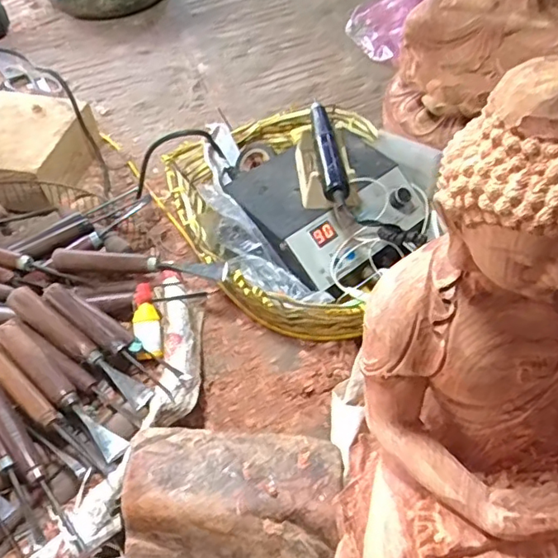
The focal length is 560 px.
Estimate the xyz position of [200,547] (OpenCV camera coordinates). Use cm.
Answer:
(-5.7, 19.6, 40.6)

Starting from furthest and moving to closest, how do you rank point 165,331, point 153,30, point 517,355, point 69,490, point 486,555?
point 153,30 → point 165,331 → point 69,490 → point 486,555 → point 517,355

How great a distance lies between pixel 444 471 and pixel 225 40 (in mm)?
832

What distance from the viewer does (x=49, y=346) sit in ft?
1.721

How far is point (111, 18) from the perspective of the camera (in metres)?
1.003

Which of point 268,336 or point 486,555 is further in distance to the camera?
point 268,336

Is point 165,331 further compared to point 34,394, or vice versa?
point 165,331

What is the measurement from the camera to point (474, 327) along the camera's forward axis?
0.263m

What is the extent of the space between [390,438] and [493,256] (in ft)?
0.450

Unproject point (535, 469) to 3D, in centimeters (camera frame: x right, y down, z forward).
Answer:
(14.2, 10.6, 30.9)

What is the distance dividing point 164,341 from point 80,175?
342 millimetres

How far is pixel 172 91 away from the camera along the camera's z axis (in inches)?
34.25

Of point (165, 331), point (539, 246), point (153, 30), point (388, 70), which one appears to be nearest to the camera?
point (539, 246)

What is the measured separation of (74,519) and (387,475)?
0.833 feet

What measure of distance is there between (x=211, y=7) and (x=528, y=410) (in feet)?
3.120

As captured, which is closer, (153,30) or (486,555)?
(486,555)

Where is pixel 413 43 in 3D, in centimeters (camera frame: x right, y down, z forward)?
(15.9, -27.7, 65.7)

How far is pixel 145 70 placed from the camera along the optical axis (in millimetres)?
907

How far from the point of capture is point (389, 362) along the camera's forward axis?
0.285 metres

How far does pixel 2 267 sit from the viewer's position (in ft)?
1.965

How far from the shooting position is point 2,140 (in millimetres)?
702

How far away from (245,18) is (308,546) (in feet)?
2.837

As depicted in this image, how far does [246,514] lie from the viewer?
406 mm
